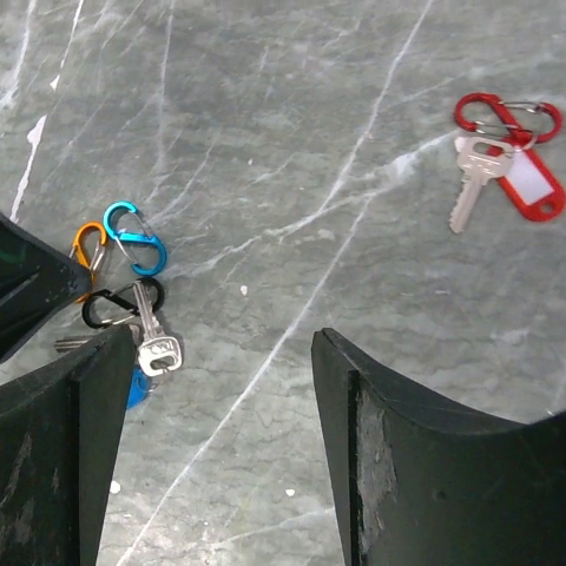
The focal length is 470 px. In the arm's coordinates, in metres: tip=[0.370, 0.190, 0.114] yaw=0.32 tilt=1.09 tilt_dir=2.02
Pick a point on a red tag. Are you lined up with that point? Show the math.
Red tag: pixel (532, 189)
Spot straight below the gripper: (279, 347)
Offset right in the image: about 0.131 m
Offset up in the image: about 0.078 m
Image right, in the arm's axes = (cos(yaw), sin(yaw)) = (cos(0.32), sin(0.32)) = (0.949, 0.315)
Image up, in the arm's axes = (-sin(yaw), cos(yaw)) = (-0.315, 0.949)
Move = offset right * image right + offset up * image up = 0.131 * (0.949, 0.315) + 0.078 * (-0.315, 0.949) = (0.100, 0.115) m
New position = tip + move = (0.370, 0.190) + (0.100, 0.115) = (0.470, 0.305) m
Length of the move = sqrt(0.100^2 + 0.115^2) = 0.152 m
Lined up (within 0.02 m)? 0.152 >= 0.02, so no
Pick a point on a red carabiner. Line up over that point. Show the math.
Red carabiner: pixel (506, 114)
Spot straight below the gripper: (279, 347)
Offset right in the image: about 0.122 m
Offset up in the image: about 0.118 m
Image right, in the arm's axes = (cos(yaw), sin(yaw)) = (cos(0.32), sin(0.32)) = (0.949, 0.315)
Image up, in the arm's axes = (-sin(yaw), cos(yaw)) = (-0.315, 0.949)
Move = offset right * image right + offset up * image up = 0.122 * (0.949, 0.315) + 0.118 * (-0.315, 0.949) = (0.079, 0.150) m
New position = tip + move = (0.370, 0.190) + (0.079, 0.150) = (0.449, 0.340) m
Length of the move = sqrt(0.079^2 + 0.150^2) = 0.170 m
Lined up to begin with (within 0.02 m)? 0.170 >= 0.02, so no
